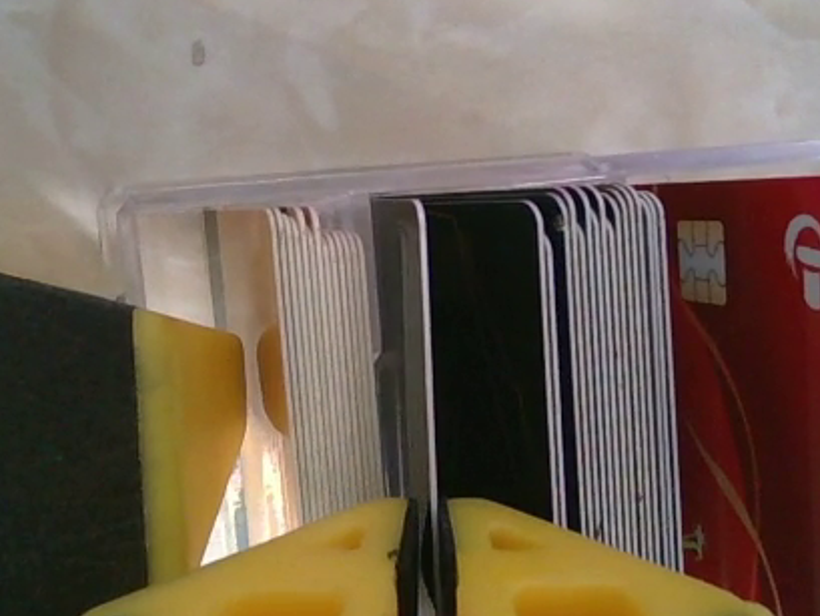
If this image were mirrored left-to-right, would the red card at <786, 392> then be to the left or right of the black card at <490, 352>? left
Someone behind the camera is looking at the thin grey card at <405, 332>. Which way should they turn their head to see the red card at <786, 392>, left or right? right
